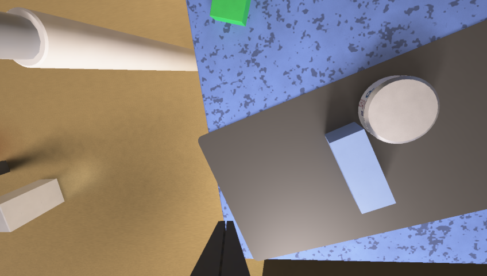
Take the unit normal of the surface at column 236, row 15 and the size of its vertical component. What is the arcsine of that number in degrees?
approx. 90°
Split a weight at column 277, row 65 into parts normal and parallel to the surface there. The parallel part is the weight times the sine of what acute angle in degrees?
approx. 0°
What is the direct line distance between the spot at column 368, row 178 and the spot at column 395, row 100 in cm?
approx. 10 cm
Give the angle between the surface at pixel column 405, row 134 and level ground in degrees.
approx. 0°
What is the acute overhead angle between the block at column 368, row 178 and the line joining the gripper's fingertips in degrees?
approx. 64°
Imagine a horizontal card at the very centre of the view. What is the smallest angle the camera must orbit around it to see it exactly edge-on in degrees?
approx. 72°
